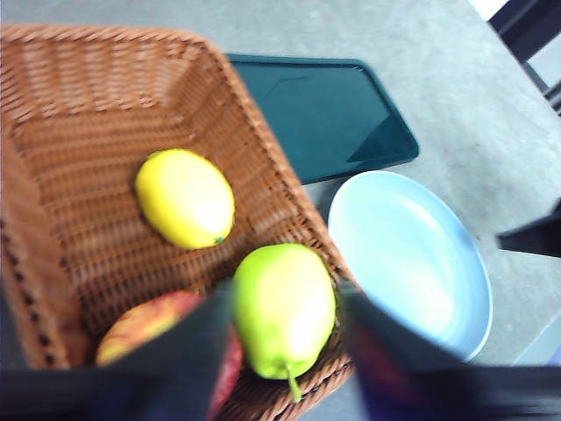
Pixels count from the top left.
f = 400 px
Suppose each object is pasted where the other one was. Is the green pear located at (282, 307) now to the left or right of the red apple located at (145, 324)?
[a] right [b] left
[b]
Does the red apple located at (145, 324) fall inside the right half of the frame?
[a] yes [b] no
[b]
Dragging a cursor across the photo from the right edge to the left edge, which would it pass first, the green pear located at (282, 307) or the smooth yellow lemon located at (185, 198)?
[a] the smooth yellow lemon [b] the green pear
[b]
